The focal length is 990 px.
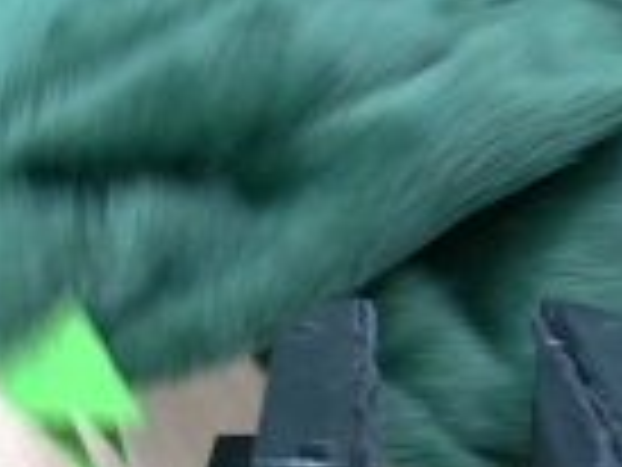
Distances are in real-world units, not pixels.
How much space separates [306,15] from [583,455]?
7.6 cm

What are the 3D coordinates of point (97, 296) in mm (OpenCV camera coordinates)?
(-29, 9, 137)

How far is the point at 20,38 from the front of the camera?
0.450ft

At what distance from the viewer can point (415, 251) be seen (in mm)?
146

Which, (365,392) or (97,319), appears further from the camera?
(97,319)

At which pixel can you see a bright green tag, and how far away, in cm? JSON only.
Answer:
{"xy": [70, 387], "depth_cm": 13.7}

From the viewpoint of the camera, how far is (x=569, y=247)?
5.08 inches

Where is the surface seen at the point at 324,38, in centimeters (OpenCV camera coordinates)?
(0.2, -2.6, 13.6)

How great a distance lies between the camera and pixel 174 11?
0.137m

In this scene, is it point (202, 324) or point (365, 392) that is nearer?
point (365, 392)

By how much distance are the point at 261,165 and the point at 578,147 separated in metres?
0.043

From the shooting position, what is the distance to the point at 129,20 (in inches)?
5.39

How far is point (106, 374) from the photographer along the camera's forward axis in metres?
0.136

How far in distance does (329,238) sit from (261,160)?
14mm

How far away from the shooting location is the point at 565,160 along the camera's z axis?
13.3 centimetres

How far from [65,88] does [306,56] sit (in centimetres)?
3.2

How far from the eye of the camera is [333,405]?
8.0cm
